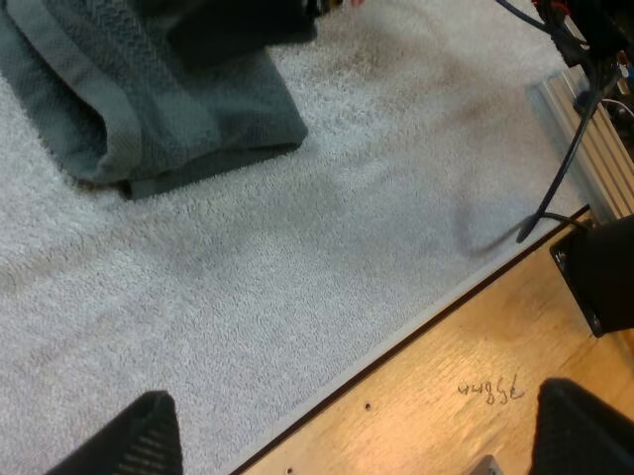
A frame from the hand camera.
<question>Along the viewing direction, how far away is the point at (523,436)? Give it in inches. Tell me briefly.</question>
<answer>From where the picture was taken, the point at (523,436) is about 18.3 inches away.</answer>
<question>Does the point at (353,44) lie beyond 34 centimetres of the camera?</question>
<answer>yes</answer>
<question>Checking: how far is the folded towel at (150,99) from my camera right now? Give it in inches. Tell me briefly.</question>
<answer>From the viewpoint of this photo, the folded towel at (150,99) is 13.1 inches away.</answer>
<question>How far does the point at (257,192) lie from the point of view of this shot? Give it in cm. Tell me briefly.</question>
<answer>The range from the camera to the point at (257,192) is 39.6 centimetres.</answer>
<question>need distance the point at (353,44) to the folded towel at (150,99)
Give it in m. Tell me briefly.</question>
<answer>The straight-line distance between the point at (353,44) and the folded towel at (150,99) is 0.202 metres.</answer>
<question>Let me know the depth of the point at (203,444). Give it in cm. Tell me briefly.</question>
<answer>The point at (203,444) sits 33.4 centimetres from the camera.</answer>
